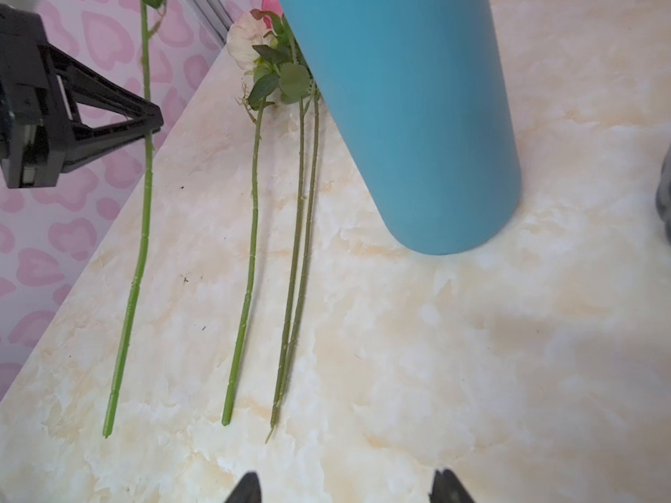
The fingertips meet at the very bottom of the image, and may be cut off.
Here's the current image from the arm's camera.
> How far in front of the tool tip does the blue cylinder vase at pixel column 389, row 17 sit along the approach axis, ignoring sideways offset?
0.102 m.
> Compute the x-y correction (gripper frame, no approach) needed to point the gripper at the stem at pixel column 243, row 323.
Left 0.085 m, down 0.089 m.
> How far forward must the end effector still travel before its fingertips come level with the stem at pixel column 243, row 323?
0.214 m.
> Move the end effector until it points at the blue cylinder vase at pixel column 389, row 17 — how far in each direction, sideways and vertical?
Right 0.019 m, up 0.108 m.
